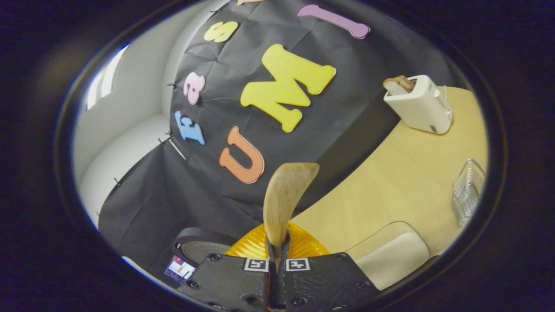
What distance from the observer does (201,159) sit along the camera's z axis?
0.906 metres

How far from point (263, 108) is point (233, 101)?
16.4cm

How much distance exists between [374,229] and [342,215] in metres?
0.177

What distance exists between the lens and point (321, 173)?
0.663 m

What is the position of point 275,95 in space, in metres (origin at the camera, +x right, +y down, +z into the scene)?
(-0.001, -0.340, 0.519)

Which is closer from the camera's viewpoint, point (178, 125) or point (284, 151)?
point (284, 151)

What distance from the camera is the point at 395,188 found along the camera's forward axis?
0.316m

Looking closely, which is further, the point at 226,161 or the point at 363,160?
the point at 226,161

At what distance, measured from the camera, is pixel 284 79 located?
463 millimetres

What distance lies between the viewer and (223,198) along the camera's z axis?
40.26 inches

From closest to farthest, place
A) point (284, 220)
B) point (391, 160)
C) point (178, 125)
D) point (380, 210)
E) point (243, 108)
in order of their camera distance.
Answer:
1. point (284, 220)
2. point (380, 210)
3. point (391, 160)
4. point (243, 108)
5. point (178, 125)

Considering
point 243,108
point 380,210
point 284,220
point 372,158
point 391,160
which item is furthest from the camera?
point 243,108

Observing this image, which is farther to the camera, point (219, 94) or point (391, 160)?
point (219, 94)

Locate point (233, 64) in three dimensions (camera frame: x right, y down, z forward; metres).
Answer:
(-0.197, -0.545, 0.466)

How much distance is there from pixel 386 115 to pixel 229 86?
2.330ft

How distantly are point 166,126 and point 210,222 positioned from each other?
1.011 m

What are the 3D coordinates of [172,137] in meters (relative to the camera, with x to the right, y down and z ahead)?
(-0.839, -0.293, 0.914)

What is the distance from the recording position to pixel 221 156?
0.820m

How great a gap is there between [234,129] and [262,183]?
1.243ft

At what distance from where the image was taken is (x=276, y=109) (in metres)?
0.556

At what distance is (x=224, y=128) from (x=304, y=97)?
17.55 inches

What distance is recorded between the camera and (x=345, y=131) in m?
0.513

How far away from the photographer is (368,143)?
20.24 inches
